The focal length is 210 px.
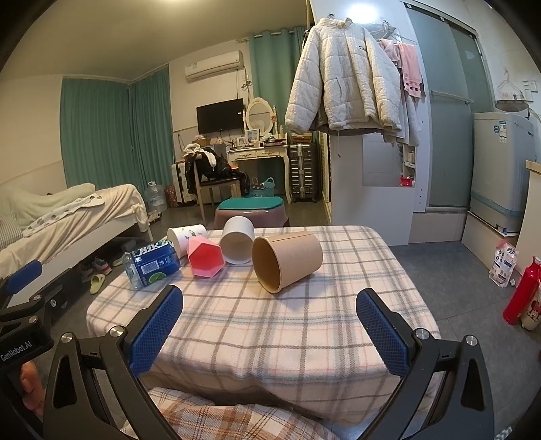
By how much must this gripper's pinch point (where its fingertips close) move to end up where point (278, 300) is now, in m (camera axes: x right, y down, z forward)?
(0.011, 0.072, 0.171)

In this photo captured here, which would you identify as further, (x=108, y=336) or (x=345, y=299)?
(x=345, y=299)

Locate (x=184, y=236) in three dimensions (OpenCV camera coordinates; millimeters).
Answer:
(-188, 19, 428)

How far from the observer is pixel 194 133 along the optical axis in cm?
283.7

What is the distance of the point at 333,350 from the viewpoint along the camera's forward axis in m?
0.203

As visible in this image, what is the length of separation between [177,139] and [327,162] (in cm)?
241.1

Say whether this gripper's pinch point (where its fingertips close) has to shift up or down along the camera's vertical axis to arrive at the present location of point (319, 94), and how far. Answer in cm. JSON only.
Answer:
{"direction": "up", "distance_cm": 73.6}

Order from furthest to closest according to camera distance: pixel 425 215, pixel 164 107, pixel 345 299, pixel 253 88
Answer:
pixel 164 107
pixel 253 88
pixel 425 215
pixel 345 299

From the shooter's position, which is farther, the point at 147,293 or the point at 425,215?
the point at 425,215

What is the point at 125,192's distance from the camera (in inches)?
57.41

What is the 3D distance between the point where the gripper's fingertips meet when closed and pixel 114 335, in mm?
96

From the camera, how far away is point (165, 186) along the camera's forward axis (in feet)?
10.212

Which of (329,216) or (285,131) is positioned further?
(285,131)

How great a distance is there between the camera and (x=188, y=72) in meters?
2.324

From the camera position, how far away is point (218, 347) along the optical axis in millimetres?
222

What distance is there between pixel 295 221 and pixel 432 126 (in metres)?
1.495

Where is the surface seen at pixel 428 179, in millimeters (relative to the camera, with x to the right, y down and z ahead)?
(1134, -341, 1153)

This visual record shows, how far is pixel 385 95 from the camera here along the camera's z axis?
0.777m

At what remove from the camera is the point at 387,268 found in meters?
0.330

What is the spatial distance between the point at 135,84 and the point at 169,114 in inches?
49.29

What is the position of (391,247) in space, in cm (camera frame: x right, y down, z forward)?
(88.2, 15.0, 134.2)

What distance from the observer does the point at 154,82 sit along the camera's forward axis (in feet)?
8.516

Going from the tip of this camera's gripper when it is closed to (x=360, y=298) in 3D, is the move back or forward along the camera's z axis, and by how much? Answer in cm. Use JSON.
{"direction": "back", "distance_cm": 2.8}

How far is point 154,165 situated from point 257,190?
7.780ft

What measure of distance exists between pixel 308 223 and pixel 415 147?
45.75 inches

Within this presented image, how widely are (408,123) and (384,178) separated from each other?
0.469m

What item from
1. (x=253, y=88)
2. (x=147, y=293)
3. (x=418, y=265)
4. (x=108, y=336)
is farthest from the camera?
(x=253, y=88)
